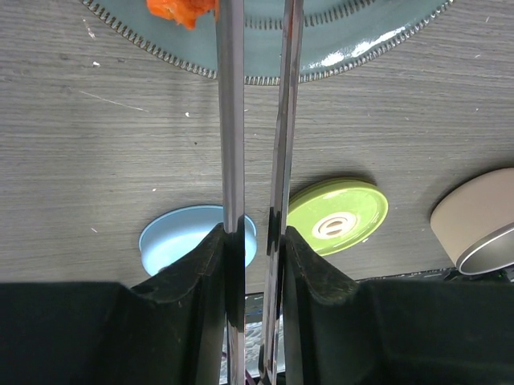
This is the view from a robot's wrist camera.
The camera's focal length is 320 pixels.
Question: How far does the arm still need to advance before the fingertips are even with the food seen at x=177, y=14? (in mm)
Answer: 53

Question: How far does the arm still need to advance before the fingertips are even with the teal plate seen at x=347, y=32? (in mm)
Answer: 83

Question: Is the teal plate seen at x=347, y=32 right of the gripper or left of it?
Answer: right

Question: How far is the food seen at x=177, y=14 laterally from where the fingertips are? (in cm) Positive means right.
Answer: -3.0

